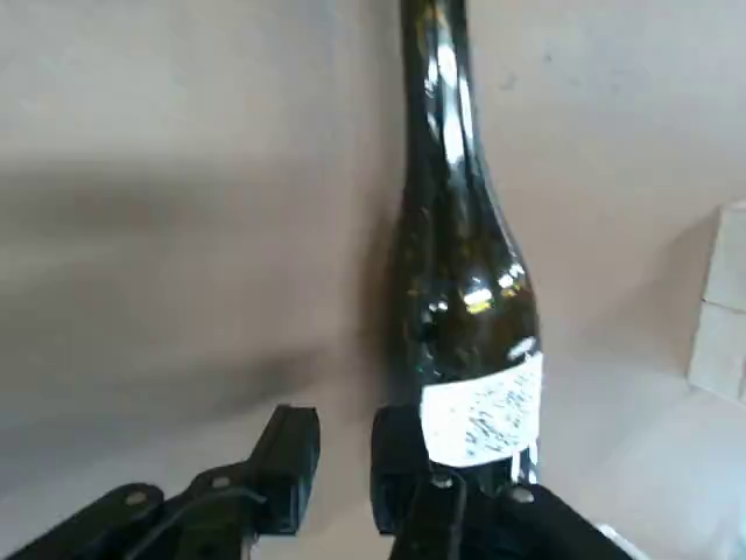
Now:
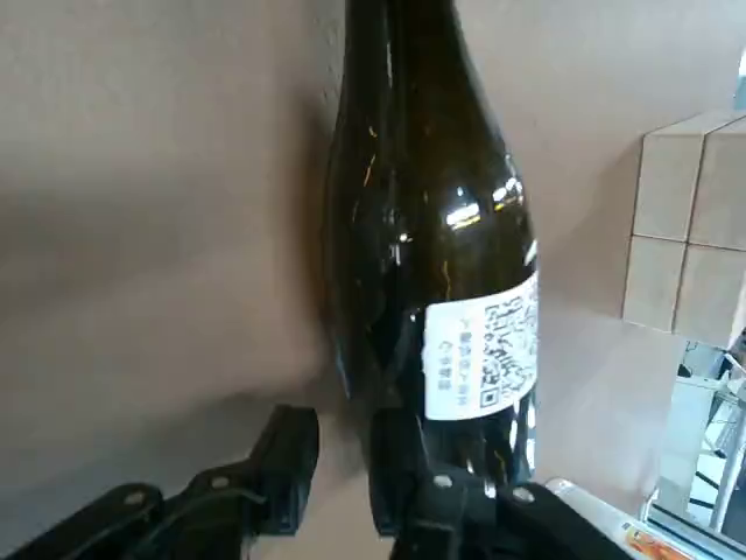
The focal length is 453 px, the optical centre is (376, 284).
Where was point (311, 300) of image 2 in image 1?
[384, 341]
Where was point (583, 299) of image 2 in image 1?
[640, 357]
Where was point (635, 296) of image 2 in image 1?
[702, 360]
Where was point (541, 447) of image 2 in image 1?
[584, 489]
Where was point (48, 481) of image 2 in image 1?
[203, 442]
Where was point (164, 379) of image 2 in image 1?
[277, 387]
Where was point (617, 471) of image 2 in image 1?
[677, 532]
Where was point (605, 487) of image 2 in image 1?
[661, 545]
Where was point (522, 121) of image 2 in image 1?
[581, 203]
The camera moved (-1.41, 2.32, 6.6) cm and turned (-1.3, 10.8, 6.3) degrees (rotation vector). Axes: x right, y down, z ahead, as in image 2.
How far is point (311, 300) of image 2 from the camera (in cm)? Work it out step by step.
Match in image 1: (384, 341)
Lens distortion: small
Corrected for the turn = (384, 341) rotated by (1.3, -10.8, -6.3) degrees = (304, 335)
Parallax in y = 335 - 300 = 35 px
Pixels from centre = 335 - 284 = 51 px
Depth = (focal length * move down - pixels from centre * move ahead) / parallax = (453 * 2.32 - 51 * 6.6) / 35 = (1050.96 - 336.6) / 35 = 714.36 / 35 = 20.4 cm
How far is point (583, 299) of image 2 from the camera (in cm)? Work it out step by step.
Match in image 1: (640, 357)
Lens distortion: small
Corrected for the turn = (640, 357) rotated by (1.3, -10.8, -6.3) degrees = (541, 318)
Parallax in x = 541 - 583 = -42 px
Pixels from centre = 541 - 376 = 165 px
Depth = (focal length * move right - pixels from centre * move ahead) / parallax = (453 * (-1.41) - 165 * 6.6) / (-42) = (-638.73 - 1089) / (-42) = -1727.73 / (-42) = 41.1 cm
